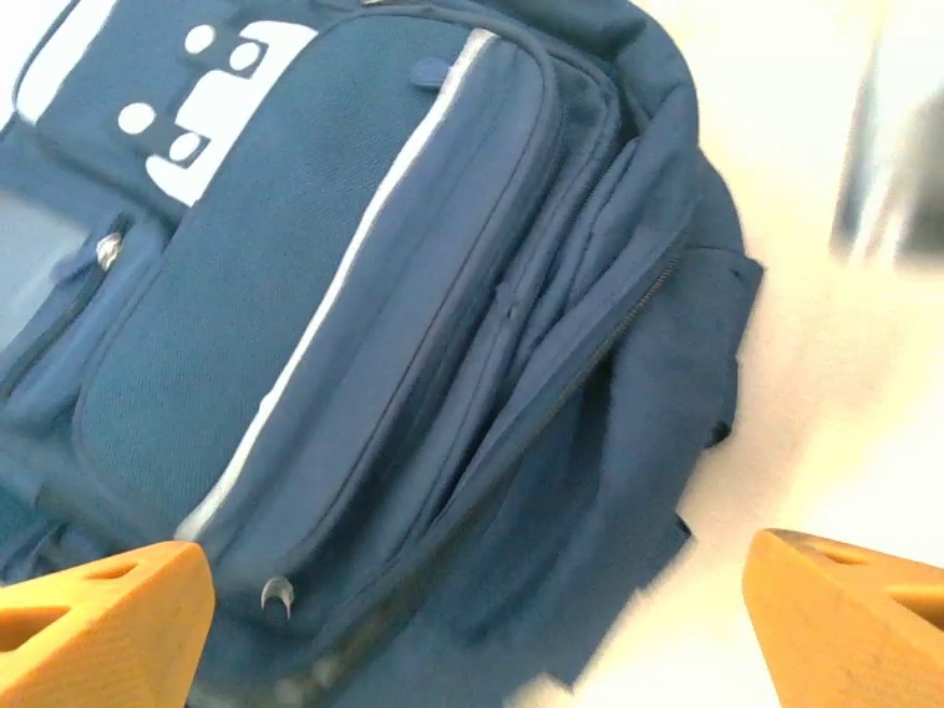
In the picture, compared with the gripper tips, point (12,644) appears lower.
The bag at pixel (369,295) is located 13 cm from the end effector's fingertips.
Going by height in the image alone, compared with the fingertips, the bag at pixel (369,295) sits higher.
